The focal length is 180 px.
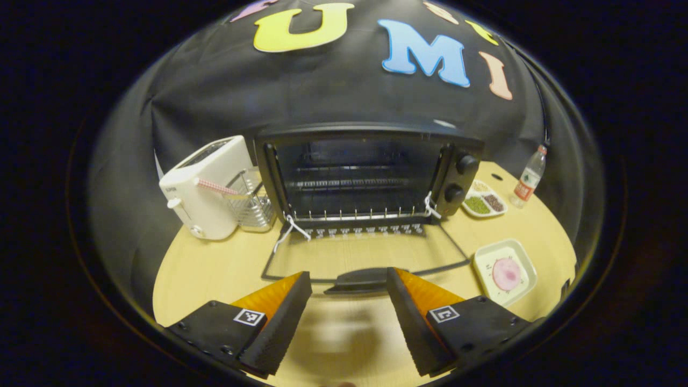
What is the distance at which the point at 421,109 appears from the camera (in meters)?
0.452

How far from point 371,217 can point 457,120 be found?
0.532 meters

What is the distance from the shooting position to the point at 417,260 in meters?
0.249

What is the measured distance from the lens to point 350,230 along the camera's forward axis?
0.315 meters

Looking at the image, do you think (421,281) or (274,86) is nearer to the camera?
(421,281)

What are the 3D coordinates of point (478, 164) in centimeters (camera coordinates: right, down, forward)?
(21.5, -6.0, 20.8)

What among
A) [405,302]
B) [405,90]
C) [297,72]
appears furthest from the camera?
[405,90]

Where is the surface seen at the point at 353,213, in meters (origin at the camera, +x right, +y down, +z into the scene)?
(0.018, 0.034, 0.322)

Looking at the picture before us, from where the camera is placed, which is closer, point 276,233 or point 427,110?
point 276,233

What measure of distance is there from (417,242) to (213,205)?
15.00 inches

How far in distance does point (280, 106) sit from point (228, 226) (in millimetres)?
404

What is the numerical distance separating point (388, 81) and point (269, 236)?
1.863 feet

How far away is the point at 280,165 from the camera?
239 mm

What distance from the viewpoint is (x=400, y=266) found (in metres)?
0.243

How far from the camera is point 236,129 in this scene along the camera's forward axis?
1.472ft

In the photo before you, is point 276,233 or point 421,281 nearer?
point 421,281

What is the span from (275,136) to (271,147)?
0.74 inches

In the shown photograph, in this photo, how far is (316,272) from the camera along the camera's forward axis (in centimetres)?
24.1

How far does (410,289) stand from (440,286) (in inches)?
6.45

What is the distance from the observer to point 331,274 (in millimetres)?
238

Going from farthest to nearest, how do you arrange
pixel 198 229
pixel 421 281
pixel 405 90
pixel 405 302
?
pixel 405 90 > pixel 198 229 > pixel 421 281 > pixel 405 302

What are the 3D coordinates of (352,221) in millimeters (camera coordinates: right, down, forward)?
(15, 52, 316)

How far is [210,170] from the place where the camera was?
22.6 centimetres
